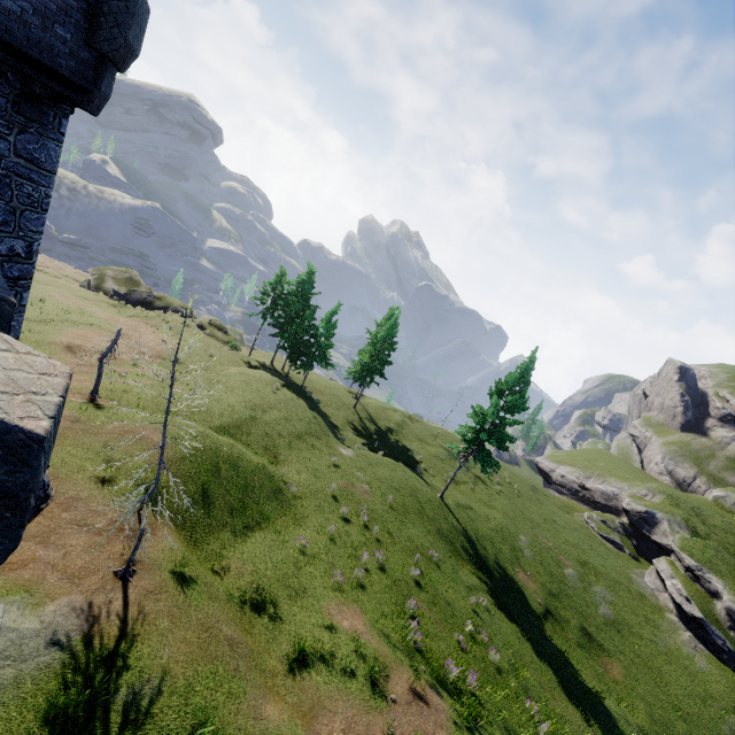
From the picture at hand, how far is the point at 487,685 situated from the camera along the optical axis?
17.2 m

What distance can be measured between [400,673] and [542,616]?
19300 mm

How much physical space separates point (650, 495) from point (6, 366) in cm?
6119

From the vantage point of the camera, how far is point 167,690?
9711mm

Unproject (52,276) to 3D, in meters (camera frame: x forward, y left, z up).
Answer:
(57.62, 49.43, 14.32)

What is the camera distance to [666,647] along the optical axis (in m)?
29.9

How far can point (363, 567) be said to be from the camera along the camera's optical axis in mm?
19250

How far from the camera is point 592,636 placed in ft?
93.0

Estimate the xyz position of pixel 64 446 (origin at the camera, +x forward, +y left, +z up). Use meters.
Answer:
(15.71, 12.94, -3.36)

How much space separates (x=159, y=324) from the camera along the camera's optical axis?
44.8 m

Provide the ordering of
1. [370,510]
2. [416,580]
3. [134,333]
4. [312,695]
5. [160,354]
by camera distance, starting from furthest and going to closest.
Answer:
[134,333] → [160,354] → [370,510] → [416,580] → [312,695]

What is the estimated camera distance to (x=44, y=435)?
122 inches

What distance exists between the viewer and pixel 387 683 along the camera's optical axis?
523 inches

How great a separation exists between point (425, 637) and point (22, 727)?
14.7 metres

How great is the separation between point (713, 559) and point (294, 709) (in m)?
42.6

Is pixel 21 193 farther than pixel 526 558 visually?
No

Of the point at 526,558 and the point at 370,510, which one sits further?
the point at 526,558

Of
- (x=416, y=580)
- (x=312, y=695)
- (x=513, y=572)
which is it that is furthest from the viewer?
(x=513, y=572)

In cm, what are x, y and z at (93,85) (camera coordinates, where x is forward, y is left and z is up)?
(931, 694, 714)

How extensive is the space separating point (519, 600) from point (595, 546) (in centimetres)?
1893

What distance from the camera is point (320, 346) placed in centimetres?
4075

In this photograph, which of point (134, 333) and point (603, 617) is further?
point (134, 333)

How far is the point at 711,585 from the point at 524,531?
16.2 meters
